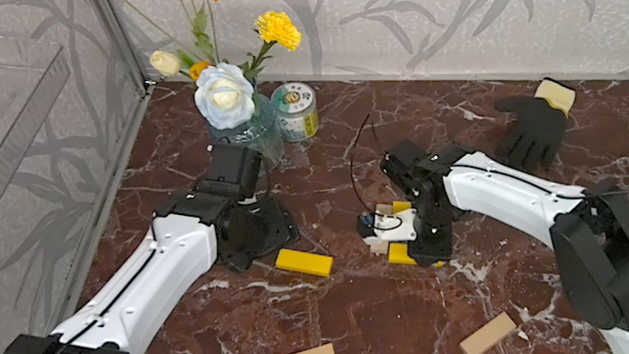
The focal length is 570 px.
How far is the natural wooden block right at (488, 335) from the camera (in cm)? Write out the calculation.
Real size ≈ 9.0 cm
Edges: (465, 353), (510, 317)
Size in the image = √((510 − 465)² + (353 − 317)²) = 58 px
Depth = focal length × real size ÷ size in the image = 570 × 9.0 ÷ 58 = 88.4 cm
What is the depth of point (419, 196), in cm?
75.1
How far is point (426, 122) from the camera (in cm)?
116.6
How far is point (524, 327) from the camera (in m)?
0.89
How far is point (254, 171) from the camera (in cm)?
72.7
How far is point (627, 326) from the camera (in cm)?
57.5
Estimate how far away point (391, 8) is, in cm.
114.7
